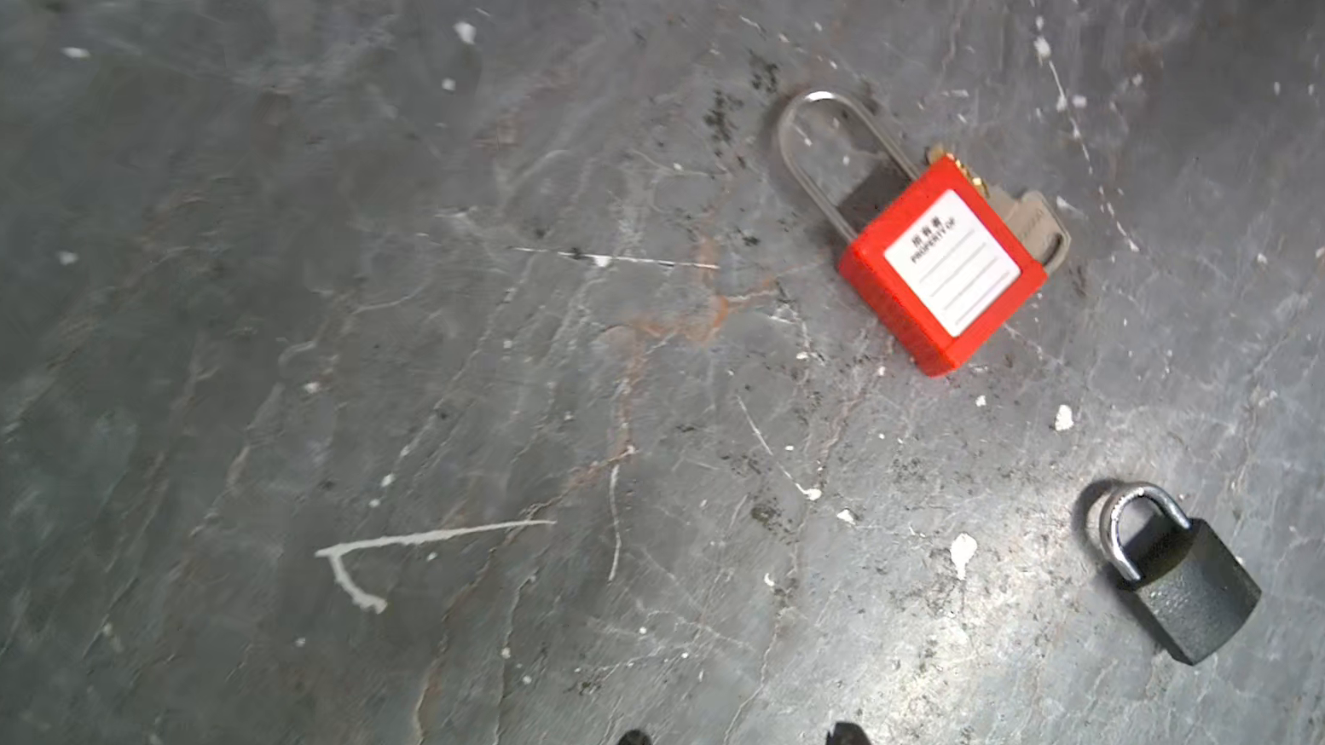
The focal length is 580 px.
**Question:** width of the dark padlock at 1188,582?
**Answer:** About 30 mm

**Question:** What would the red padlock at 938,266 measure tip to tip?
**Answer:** About 93 mm

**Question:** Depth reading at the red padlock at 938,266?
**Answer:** About 162 mm

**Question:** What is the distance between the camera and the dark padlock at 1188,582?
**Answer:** About 172 mm

